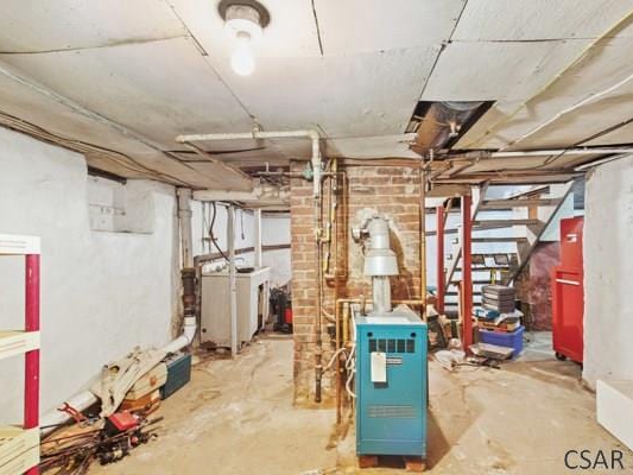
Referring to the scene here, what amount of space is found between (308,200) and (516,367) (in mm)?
2791

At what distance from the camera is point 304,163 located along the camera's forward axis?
2855 millimetres

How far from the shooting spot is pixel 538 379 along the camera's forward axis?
3148mm

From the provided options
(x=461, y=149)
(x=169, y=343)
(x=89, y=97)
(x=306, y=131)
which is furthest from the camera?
(x=169, y=343)

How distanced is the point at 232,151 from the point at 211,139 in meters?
0.43

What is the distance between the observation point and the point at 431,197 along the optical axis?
13.9 ft

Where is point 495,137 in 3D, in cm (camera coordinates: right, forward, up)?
(123, 228, 69)

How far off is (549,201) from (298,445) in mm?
3781

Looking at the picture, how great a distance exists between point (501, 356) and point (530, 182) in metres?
1.93

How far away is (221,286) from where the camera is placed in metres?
4.31

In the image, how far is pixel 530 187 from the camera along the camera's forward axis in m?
4.22

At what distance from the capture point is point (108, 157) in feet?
8.77

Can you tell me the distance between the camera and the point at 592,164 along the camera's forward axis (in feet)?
9.54

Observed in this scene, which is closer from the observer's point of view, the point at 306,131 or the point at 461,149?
the point at 306,131

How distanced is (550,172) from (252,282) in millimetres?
3583

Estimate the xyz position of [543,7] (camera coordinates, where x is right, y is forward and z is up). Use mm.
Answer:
(705, 1026, 714)

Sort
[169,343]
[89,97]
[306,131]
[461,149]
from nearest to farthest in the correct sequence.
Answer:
1. [89,97]
2. [306,131]
3. [461,149]
4. [169,343]

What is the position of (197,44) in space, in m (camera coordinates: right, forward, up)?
(-0.43, 1.25, 0.70)

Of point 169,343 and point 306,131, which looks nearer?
point 306,131

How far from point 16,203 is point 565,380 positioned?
454 centimetres

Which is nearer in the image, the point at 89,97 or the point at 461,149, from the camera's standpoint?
the point at 89,97

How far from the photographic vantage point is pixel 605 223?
2809 mm

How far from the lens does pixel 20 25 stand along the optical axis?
116 cm
